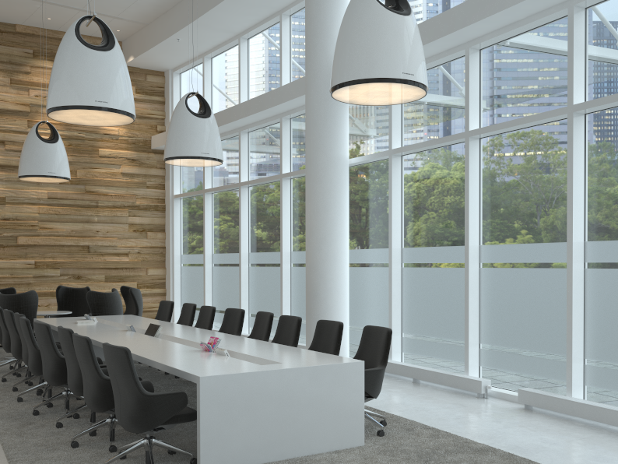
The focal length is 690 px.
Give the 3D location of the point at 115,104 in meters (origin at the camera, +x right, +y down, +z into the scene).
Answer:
(-1.93, -1.26, 7.04)

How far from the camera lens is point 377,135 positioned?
34.3 ft

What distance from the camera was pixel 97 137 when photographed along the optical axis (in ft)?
52.3

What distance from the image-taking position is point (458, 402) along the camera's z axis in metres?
7.69

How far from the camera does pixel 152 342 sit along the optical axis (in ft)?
23.9

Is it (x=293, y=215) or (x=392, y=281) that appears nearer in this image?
(x=392, y=281)

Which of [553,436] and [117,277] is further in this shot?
[117,277]

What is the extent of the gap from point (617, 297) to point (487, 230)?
200 cm

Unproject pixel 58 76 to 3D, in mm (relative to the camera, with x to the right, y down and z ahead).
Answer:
(-2467, -1525, 6997)

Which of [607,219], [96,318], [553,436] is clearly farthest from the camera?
[96,318]

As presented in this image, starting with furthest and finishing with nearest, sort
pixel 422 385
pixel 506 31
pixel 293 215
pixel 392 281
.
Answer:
pixel 293 215 → pixel 392 281 → pixel 422 385 → pixel 506 31

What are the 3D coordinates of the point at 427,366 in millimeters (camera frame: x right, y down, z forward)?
(1623, 1834, 9300)

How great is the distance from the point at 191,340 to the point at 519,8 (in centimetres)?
500

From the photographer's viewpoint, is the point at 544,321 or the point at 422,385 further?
the point at 422,385

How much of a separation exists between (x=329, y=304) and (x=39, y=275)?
26.2ft

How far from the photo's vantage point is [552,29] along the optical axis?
7606 millimetres

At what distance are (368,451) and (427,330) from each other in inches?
153

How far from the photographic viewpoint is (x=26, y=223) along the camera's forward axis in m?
15.1

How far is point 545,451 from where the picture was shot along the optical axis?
5625 millimetres

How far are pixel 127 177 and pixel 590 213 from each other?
1165cm

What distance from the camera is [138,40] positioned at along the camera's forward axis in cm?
1557

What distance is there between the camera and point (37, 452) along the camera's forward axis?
5.66 meters

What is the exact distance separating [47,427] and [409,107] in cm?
624
